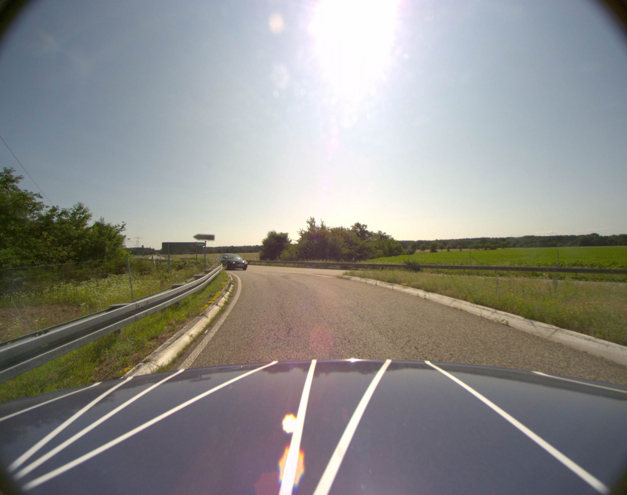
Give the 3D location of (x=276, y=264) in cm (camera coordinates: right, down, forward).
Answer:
(-565, 222, 3292)

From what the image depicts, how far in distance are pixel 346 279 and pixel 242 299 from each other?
19.5 ft

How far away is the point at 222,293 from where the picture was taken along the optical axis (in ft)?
26.3

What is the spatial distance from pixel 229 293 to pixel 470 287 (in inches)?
314

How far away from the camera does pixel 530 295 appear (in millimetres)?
5599

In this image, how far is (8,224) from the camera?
37.1ft

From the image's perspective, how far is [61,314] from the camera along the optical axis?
29.4 ft

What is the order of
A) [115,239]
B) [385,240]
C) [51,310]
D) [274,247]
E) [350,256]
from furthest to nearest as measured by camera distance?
[385,240] → [274,247] → [350,256] → [115,239] → [51,310]

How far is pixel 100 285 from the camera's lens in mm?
11396

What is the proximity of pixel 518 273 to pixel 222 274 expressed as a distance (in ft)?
68.2

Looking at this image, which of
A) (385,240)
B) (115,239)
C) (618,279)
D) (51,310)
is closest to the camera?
(51,310)

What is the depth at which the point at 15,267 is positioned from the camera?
39.2 feet

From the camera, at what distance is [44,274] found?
12250 mm

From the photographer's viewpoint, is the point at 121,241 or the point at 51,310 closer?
the point at 51,310

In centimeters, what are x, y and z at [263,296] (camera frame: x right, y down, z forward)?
(-181, 165, 780)

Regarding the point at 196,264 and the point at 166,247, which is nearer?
the point at 166,247

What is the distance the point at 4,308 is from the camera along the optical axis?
32.8ft

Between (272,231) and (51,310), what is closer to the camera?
(51,310)

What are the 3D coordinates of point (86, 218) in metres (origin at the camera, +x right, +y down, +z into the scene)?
(-17.52, -2.44, 16.92)

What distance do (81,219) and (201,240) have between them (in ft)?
36.3

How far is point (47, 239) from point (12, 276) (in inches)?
182

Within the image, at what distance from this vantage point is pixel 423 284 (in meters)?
7.99

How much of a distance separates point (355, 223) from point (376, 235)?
15.4 metres
